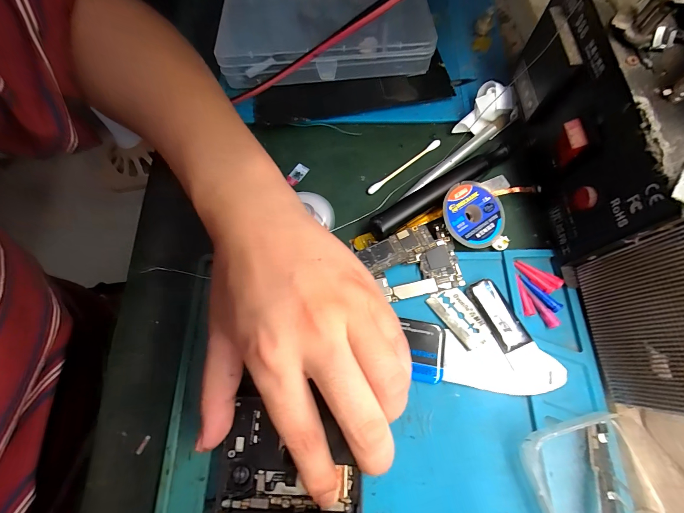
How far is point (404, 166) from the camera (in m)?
0.23
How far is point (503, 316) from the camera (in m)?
0.18
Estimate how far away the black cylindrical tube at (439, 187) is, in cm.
21.5
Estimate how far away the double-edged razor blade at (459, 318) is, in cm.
19.2
